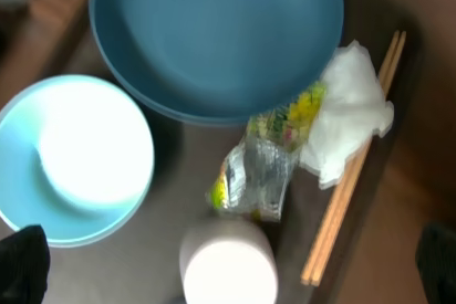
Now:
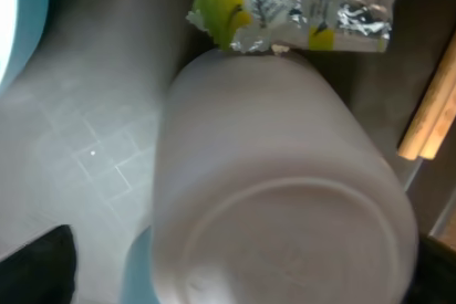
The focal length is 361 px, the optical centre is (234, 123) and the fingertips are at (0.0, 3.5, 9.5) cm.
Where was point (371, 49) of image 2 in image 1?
[275, 220]
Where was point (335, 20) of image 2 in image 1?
[260, 205]
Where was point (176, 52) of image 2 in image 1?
[200, 212]
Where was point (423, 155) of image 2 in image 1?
[312, 281]
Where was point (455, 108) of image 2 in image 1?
[325, 252]
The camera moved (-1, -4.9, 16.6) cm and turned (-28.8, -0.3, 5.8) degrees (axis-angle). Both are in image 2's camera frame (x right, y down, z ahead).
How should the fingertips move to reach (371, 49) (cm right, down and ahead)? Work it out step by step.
In image 1: (275, 220)
Lens distortion: small
With the camera's turn undone = (275, 220) rotated by (28.8, 0.3, -5.8) degrees = (277, 30)
Parallax in x = 277 - 371 = -94 px
Pixels from centre = 277 - 234 = 43 px
Depth = (focal length * move right - pixels from centre * move ahead) / parallax = (361 * (-1) - 43 * 16.6) / (-94) = (-361 - 713.8) / (-94) = -1074.8 / (-94) = 11.4 cm
Right of the camera = (x - centre x) * depth / focal length = (371 - 234) * 11.4 / 361 = 4.3 cm
Down from the camera = (y - centre y) * depth / focal length = (49 - 123) * 11.4 / 361 = -2.3 cm
Offset = (right, down, depth) - fingertips = (4.3, -2.3, 11.4) - (0.0, 3.5, 9.5) = (4.3, -5.8, 1.9) cm
Between the fingers? no
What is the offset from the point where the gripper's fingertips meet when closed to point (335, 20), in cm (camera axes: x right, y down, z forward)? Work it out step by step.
In image 1: (260, 205)
Lens distortion: small
With the camera's turn undone = (260, 205) rotated by (28.8, 0.3, -5.8) degrees = (261, 17)
Parallax in x = 261 - 335 = -74 px
Pixels from centre = 261 - 234 = 27 px
Depth = (focal length * move right - pixels from centre * move ahead) / parallax = (361 * (-1) - 27 * 16.6) / (-74) = (-361 - 448.2) / (-74) = -809.2 / (-74) = 10.9 cm
Right of the camera = (x - centre x) * depth / focal length = (335 - 234) * 10.9 / 361 = 3.0 cm
Down from the camera = (y - centre y) * depth / focal length = (20 - 123) * 10.9 / 361 = -3.1 cm
Offset = (right, down, depth) - fingertips = (3.0, -3.1, 10.9) - (0.0, 3.5, 9.5) = (3.0, -6.6, 1.4) cm
Between the fingers? no
